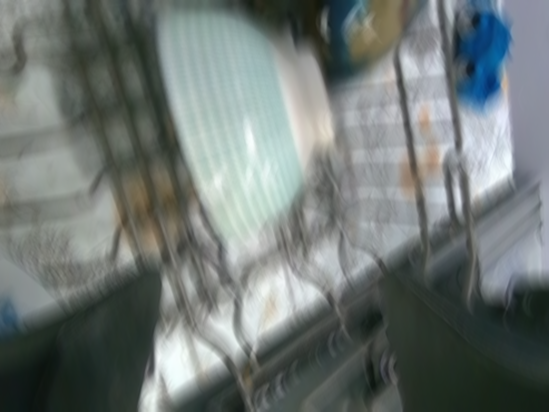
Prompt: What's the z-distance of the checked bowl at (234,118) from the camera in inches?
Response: ~7 in

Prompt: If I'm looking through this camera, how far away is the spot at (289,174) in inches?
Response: ~8 in

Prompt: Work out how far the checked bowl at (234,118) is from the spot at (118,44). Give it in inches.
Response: ~4 in

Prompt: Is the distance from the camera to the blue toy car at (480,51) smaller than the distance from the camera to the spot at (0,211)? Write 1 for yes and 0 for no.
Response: 0

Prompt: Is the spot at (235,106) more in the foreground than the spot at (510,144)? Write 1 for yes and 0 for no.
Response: 1

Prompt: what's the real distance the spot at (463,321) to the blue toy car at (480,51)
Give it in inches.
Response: ~17 in

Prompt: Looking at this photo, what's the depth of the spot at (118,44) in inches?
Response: ~10 in

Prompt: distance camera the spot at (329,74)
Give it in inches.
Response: ~9 in

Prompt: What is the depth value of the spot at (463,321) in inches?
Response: ~4 in

